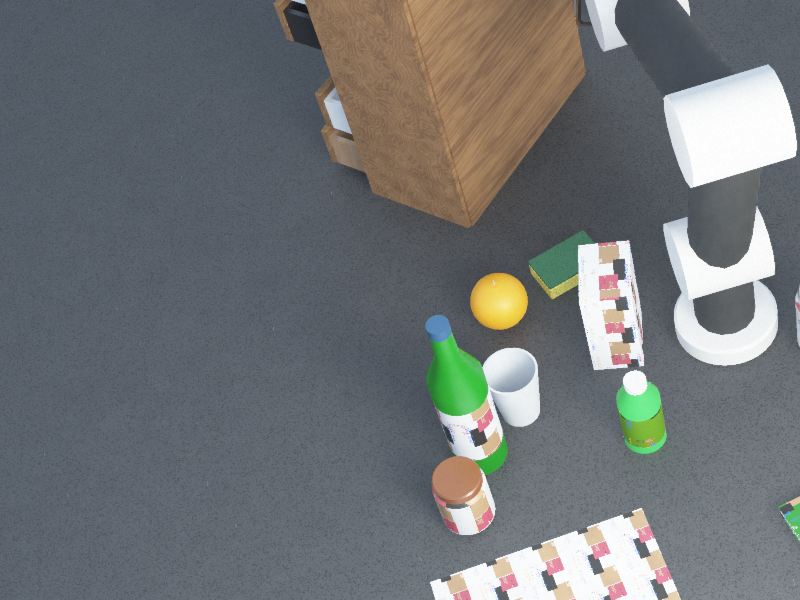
Guess how far the box at x=610, y=305 is from the lens. (Unit: meters)
Answer: 2.15 metres
Would you say the sponge at x=559, y=265 sits under 4 metres away from the camera?
Answer: Yes
Next: the bottle at x=463, y=400 or point x=313, y=83, which is closer to the camera?
Answer: The bottle at x=463, y=400
At what distance from the camera does the jar at x=462, y=495 appear, in meters?
Answer: 2.08 metres
Which is nearer to us in this shot, point x=501, y=146 or point x=740, y=286?
Answer: Point x=740, y=286
What's the camera's distance to point x=325, y=371, in meters?
Answer: 2.38 metres
